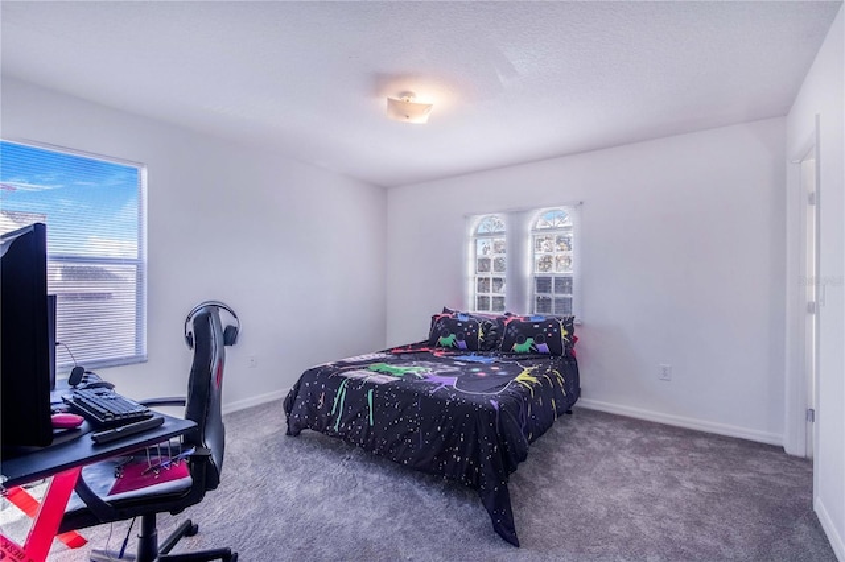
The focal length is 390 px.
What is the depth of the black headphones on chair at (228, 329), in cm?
171.1
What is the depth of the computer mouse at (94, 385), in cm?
177.8
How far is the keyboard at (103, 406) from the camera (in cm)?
133.1
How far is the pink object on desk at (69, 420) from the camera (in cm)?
122.5
